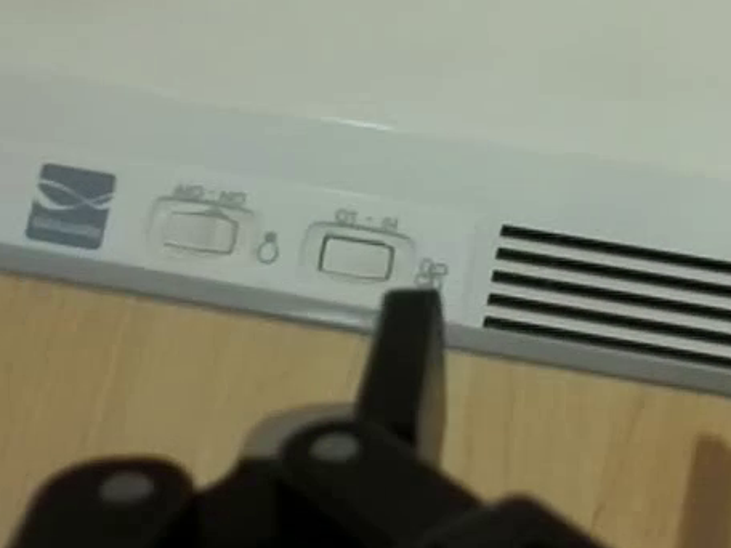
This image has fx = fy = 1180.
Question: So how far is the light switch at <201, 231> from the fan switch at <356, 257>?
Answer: 1.8 inches.

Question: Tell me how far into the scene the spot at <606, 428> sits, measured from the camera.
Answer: 12.3 inches.

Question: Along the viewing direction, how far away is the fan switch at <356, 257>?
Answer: 13.4 inches.

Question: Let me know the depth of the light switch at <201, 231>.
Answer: 13.8 inches.

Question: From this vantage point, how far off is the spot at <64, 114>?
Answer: 14.3 inches.

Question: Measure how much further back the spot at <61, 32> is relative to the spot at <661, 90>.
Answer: 1.8 inches.

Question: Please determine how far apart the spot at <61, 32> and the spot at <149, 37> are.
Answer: 1.1 inches.

